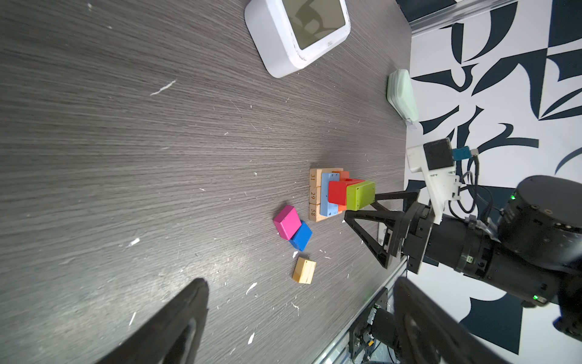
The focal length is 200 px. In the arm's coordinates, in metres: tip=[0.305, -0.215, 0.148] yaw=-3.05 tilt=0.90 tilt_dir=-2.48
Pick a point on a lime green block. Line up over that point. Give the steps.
Lime green block: pixel (360, 192)
Where the gripper would land: (186, 230)
Gap right in the image ≈ 0.196 m
Gap up in the image ≈ 0.022 m
Image right, in the arm's axes = (cos(yaw), sin(yaw)) = (cos(-3.05), sin(-3.05)) = (-0.996, -0.091)
Image up, in the arm's axes = (-sin(yaw), cos(yaw)) = (0.091, -0.996)
Move = gap right * image right + gap up * image up = 0.196 * (-0.996, -0.091) + 0.022 * (0.091, -0.996) = (-0.193, -0.040) m
New position = tip + move = (0.305, -0.215) + (-0.193, -0.040) = (0.112, -0.255) m
Length of the move = sqrt((-0.193)^2 + (-0.040)^2) = 0.197 m
Lined up before moving (within 0.02 m)? 0.197 >= 0.02, so no
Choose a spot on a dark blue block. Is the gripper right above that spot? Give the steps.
Dark blue block: pixel (302, 237)
Where the gripper would land: (186, 230)
Gap right in the image ≈ 0.142 m
Gap up in the image ≈ -0.035 m
Image right, in the arm's axes = (cos(yaw), sin(yaw)) = (cos(-3.05), sin(-3.05)) = (-0.996, -0.091)
Image up, in the arm's axes = (-sin(yaw), cos(yaw)) = (0.091, -0.996)
Move = gap right * image right + gap up * image up = 0.142 * (-0.996, -0.091) + (-0.035) * (0.091, -0.996) = (-0.145, 0.022) m
New position = tip + move = (0.305, -0.215) + (-0.145, 0.022) = (0.160, -0.193) m
Length of the move = sqrt((-0.145)^2 + 0.022^2) = 0.147 m
Lined up (within 0.02 m)? 0.147 >= 0.02, so no
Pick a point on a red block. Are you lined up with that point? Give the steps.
Red block: pixel (336, 193)
Where the gripper would land: (186, 230)
Gap right in the image ≈ 0.186 m
Gap up in the image ≈ 0.019 m
Image right, in the arm's axes = (cos(yaw), sin(yaw)) = (cos(-3.05), sin(-3.05)) = (-0.996, -0.091)
Image up, in the arm's axes = (-sin(yaw), cos(yaw)) = (0.091, -0.996)
Move = gap right * image right + gap up * image up = 0.186 * (-0.996, -0.091) + 0.019 * (0.091, -0.996) = (-0.184, -0.036) m
New position = tip + move = (0.305, -0.215) + (-0.184, -0.036) = (0.121, -0.251) m
Length of the move = sqrt((-0.184)^2 + (-0.036)^2) = 0.187 m
Lined up (within 0.02 m)? 0.187 >= 0.02, so no
